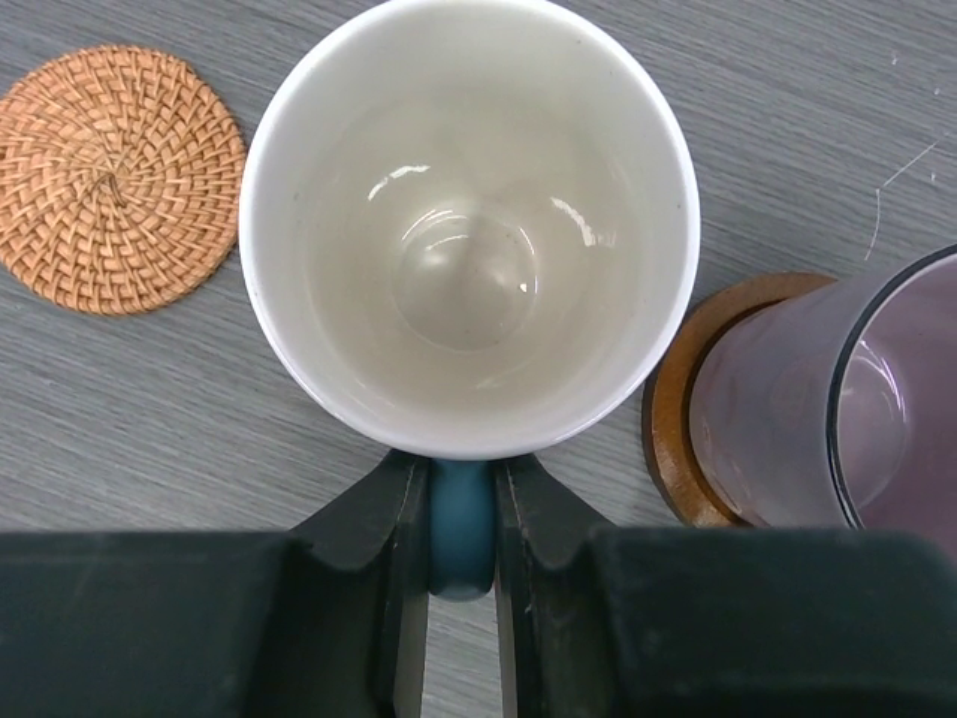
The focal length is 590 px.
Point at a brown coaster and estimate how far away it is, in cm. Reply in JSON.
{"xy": [693, 500], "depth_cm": 20.9}
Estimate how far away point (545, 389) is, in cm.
11.8
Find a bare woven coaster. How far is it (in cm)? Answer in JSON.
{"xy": [124, 153], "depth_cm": 21.0}
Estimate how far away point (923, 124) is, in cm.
23.3
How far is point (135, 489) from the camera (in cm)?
21.0
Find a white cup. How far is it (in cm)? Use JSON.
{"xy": [497, 127], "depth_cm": 13.0}
